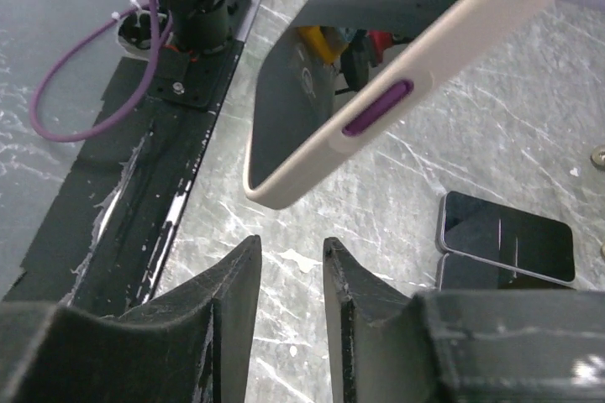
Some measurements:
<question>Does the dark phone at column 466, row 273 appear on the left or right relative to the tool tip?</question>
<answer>Hmm, right.</answer>
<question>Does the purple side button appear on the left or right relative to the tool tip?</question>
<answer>Hmm, right.</answer>
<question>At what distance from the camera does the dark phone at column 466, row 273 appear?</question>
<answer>It's roughly 36.6 centimetres from the lens.</answer>
